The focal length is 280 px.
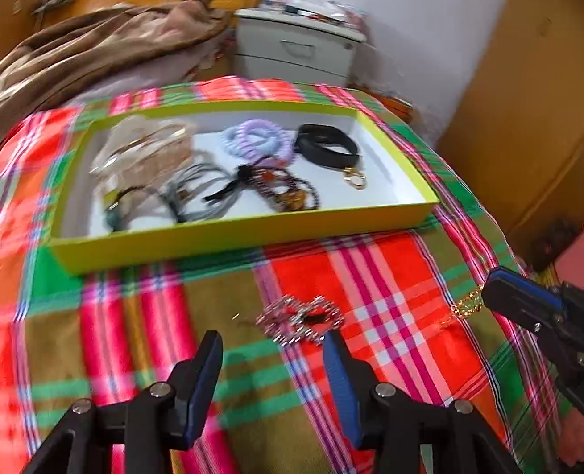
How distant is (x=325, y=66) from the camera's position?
2.502 ft

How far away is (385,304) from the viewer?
0.561ft

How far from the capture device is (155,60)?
0.454 metres

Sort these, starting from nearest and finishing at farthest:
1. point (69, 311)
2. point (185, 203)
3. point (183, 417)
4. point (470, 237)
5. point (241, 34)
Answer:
point (183, 417) < point (69, 311) < point (185, 203) < point (470, 237) < point (241, 34)

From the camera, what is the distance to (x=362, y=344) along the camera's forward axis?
150 millimetres

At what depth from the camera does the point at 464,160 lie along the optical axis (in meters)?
1.085

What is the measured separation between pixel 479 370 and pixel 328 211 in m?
0.163

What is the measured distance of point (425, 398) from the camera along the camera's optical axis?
0.133 meters

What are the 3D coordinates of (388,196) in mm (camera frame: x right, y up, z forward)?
(89, 39, 242)

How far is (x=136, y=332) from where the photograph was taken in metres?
0.122

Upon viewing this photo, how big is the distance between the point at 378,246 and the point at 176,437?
18.1 centimetres

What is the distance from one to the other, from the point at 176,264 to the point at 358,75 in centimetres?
115.9

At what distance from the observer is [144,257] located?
14.2 centimetres

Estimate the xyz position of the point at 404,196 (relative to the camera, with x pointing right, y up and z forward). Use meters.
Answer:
(0.105, 0.040, 0.240)

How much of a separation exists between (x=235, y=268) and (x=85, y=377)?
0.355 ft

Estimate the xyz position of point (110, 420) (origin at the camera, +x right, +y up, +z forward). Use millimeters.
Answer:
(-54, -54, 55)

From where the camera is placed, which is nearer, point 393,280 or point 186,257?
point 186,257

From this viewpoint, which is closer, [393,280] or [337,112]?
[393,280]

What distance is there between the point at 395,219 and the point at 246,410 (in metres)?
0.166

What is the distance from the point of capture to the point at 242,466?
0.306 feet

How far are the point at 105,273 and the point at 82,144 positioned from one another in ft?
0.393

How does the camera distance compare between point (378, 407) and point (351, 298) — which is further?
point (351, 298)

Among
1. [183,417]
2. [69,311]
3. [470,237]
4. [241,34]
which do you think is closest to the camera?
[183,417]
